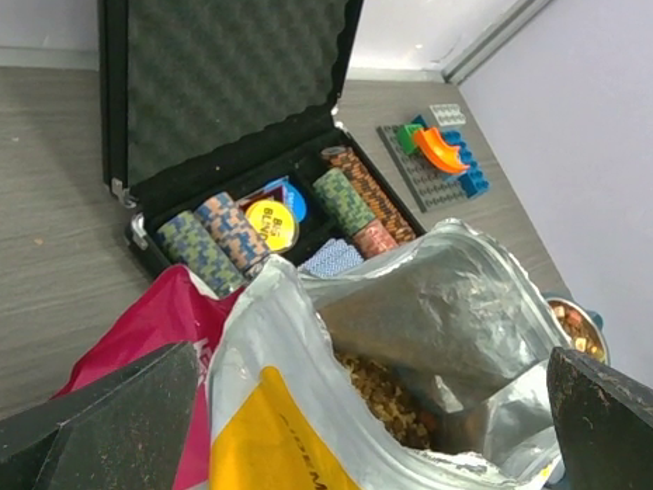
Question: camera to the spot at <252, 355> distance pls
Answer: 223 millimeters

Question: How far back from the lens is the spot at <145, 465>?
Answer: 117 millimeters

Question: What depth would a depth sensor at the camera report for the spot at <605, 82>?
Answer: 846 millimeters

